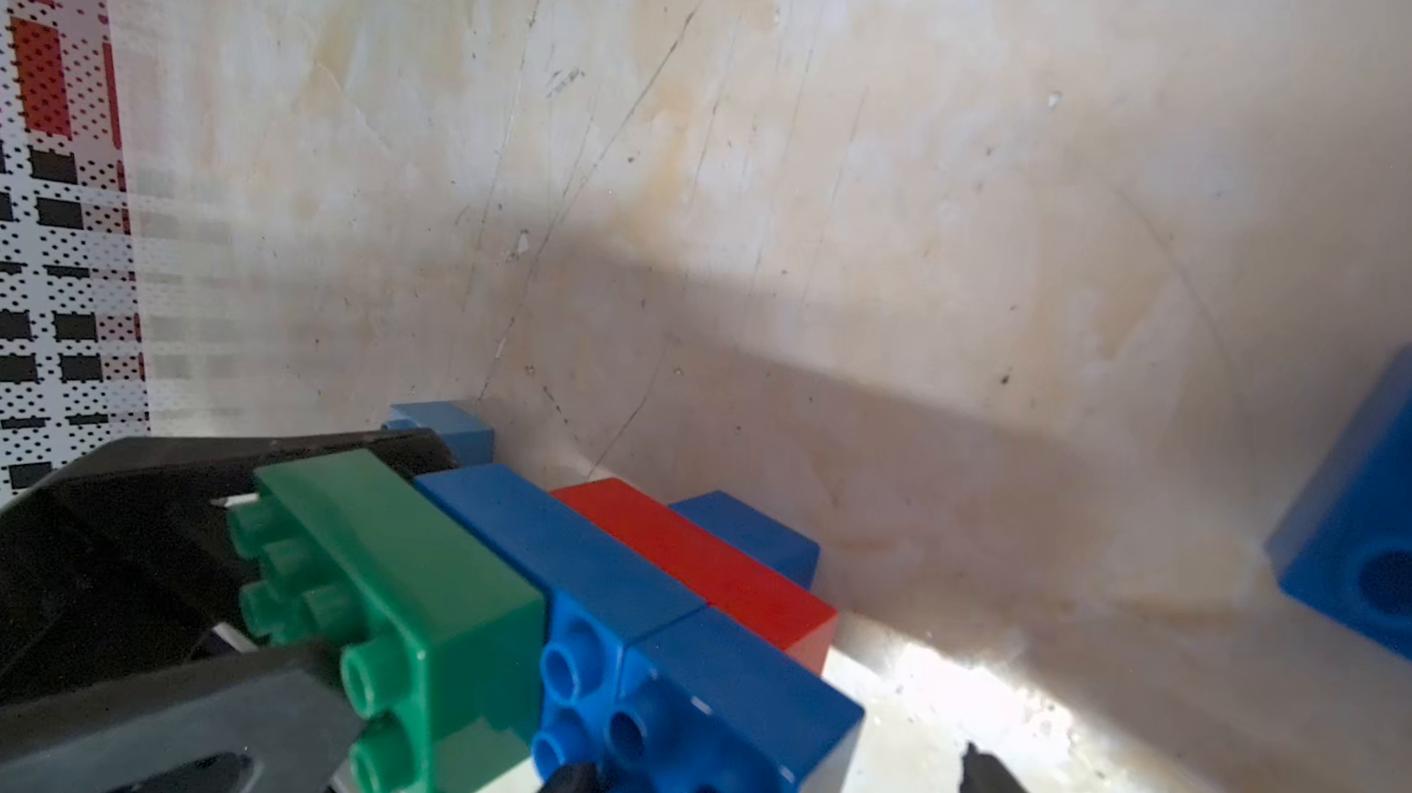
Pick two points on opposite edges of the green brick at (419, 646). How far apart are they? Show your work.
Physical size ≈ 6.8 cm
Endpoints: (289, 462), (506, 770)
Size in the image = √((506 - 289)² + (770 - 462)²) = 377 px
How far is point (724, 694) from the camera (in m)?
0.086
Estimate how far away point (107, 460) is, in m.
0.142
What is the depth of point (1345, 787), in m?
0.093
